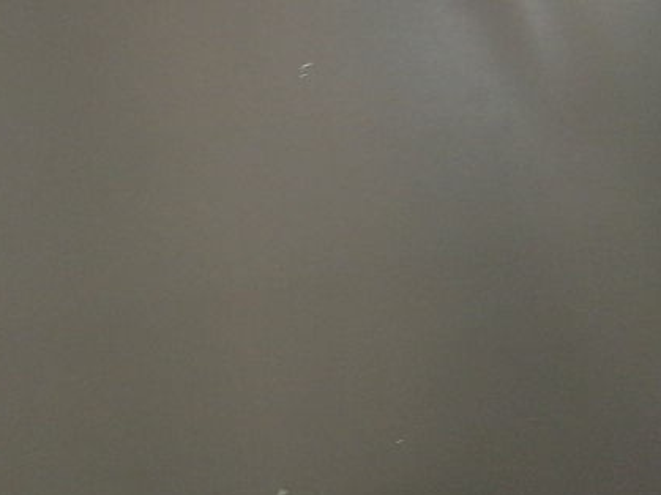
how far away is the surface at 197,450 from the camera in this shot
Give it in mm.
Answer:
Close to 396 mm.
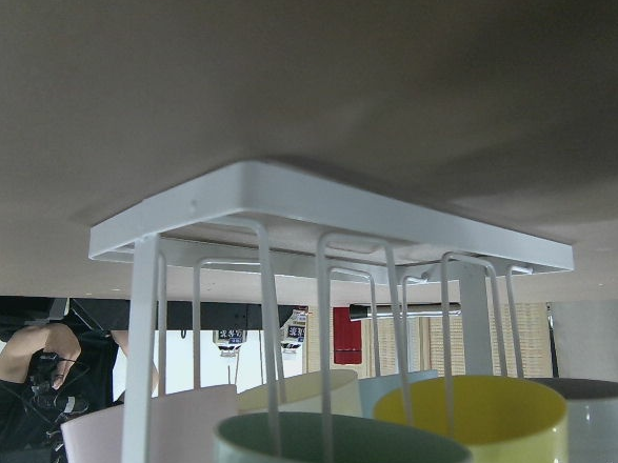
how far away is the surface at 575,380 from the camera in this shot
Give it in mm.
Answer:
Close to 253 mm.
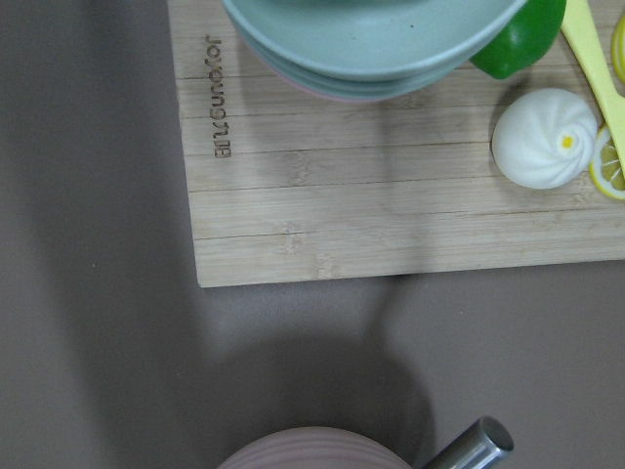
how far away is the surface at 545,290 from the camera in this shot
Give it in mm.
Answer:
Close to 331 mm.
